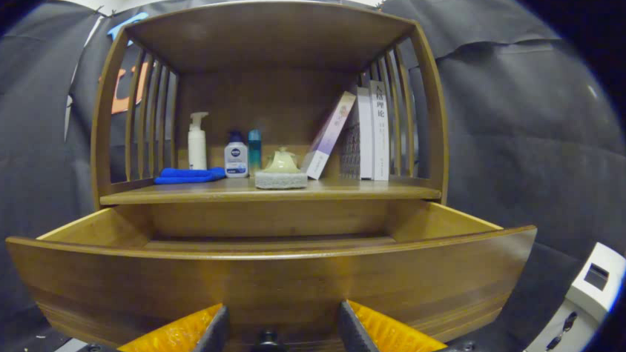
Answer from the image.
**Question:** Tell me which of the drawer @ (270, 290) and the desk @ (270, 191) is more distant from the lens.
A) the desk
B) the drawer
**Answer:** A) the desk

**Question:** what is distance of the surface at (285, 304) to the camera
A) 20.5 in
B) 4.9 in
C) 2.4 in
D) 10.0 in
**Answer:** B) 4.9 in

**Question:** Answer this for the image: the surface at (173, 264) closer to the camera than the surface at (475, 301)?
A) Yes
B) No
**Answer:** A) Yes

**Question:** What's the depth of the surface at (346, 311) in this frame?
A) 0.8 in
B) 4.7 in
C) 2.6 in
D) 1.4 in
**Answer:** B) 4.7 in

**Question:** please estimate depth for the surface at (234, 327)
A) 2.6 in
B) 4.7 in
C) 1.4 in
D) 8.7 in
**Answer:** B) 4.7 in

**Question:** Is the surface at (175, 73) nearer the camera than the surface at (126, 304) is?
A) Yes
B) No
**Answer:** B) No

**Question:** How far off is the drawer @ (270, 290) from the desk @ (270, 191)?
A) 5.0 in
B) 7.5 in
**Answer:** B) 7.5 in

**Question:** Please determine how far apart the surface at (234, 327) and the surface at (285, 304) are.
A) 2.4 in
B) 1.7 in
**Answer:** B) 1.7 in

